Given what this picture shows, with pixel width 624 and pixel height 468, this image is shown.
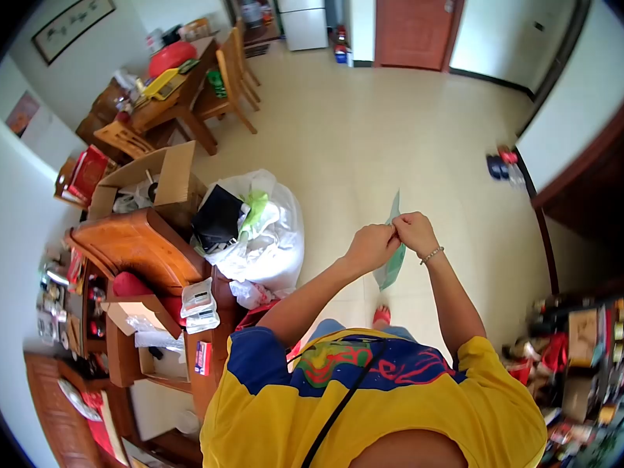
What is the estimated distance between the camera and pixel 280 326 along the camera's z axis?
0.391 metres

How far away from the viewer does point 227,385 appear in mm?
219

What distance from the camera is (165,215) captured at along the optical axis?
0.792 m

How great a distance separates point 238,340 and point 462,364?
1.242 ft

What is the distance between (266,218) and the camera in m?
1.032

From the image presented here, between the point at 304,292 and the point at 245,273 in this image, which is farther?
the point at 245,273

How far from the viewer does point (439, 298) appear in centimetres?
38.5

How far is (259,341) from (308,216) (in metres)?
1.631

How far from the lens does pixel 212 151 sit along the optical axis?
193.0cm

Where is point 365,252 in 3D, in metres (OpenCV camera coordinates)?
(0.091, 0.032, 0.403)

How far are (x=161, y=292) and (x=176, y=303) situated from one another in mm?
100

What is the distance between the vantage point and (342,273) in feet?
1.320

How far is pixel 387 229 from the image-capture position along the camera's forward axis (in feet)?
1.395

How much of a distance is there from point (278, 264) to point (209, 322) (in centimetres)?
39.9

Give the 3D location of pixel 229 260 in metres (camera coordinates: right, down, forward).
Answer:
(-0.343, 0.108, 0.951)

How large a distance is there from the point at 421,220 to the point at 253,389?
1.270 ft

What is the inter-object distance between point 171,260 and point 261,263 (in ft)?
1.257

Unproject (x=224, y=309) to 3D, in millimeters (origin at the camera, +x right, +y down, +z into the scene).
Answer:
(-430, 366, 1069)

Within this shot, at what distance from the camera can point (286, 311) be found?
0.399 m
